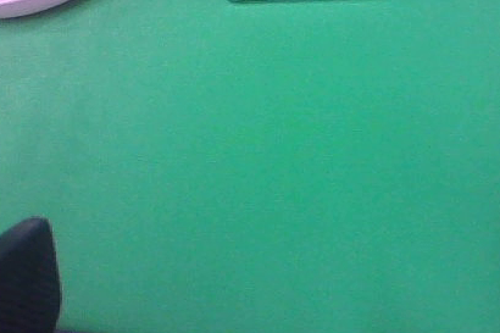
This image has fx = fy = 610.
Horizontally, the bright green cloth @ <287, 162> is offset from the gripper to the right.
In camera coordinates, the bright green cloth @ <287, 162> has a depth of 37 cm.
